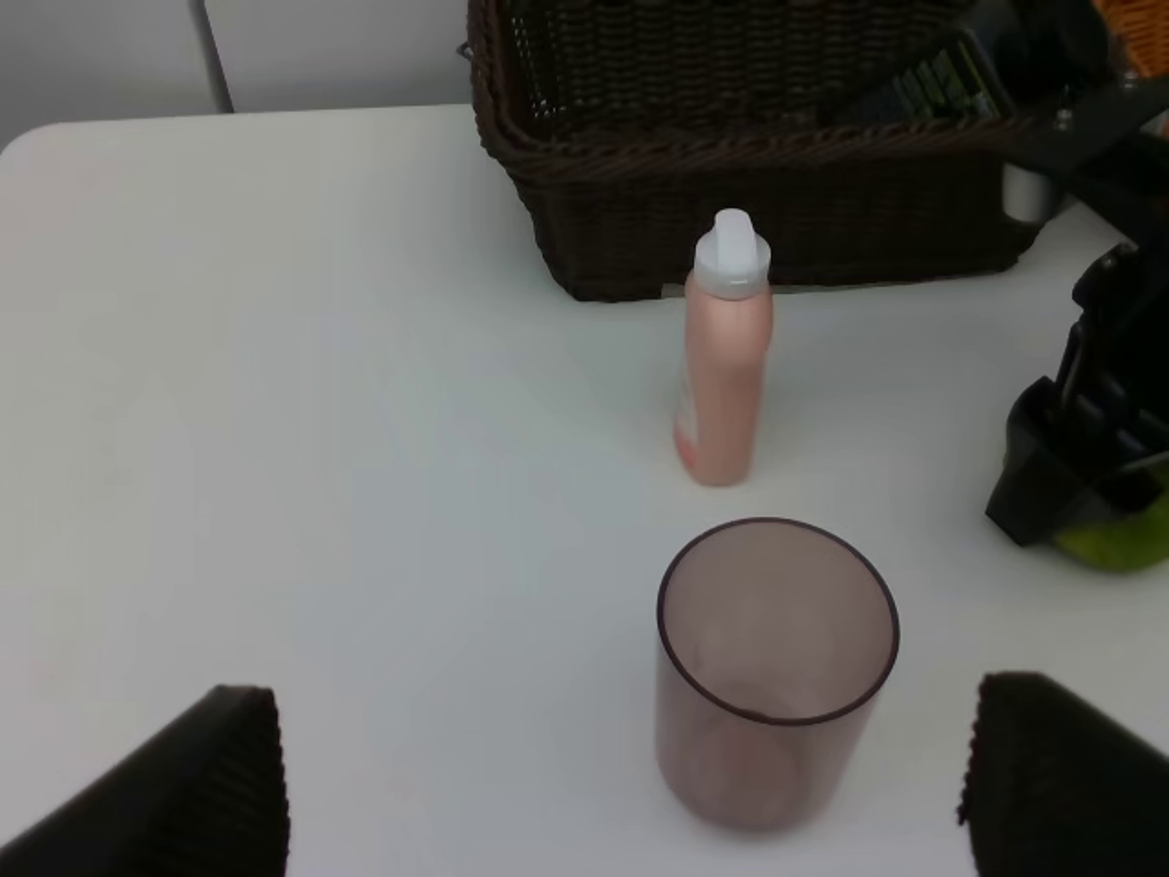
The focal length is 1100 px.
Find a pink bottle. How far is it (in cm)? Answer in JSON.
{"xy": [729, 366], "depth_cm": 41.9}
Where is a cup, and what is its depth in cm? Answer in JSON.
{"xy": [777, 667], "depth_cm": 38.6}
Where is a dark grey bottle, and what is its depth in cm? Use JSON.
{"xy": [923, 83], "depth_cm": 50.3}
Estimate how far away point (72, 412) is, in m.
0.495
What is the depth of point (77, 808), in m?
0.093
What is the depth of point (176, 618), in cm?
42.7
